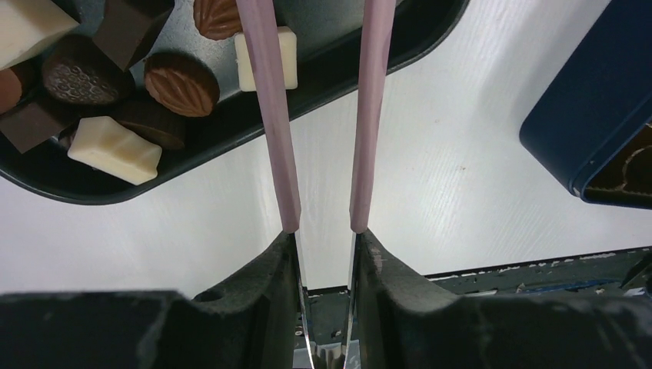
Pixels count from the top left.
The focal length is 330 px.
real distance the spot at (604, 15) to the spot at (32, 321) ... 0.256 meters
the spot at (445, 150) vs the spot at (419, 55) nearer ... The spot at (419, 55)
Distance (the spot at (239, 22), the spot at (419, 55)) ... 0.082 meters
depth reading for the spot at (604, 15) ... 0.180 meters
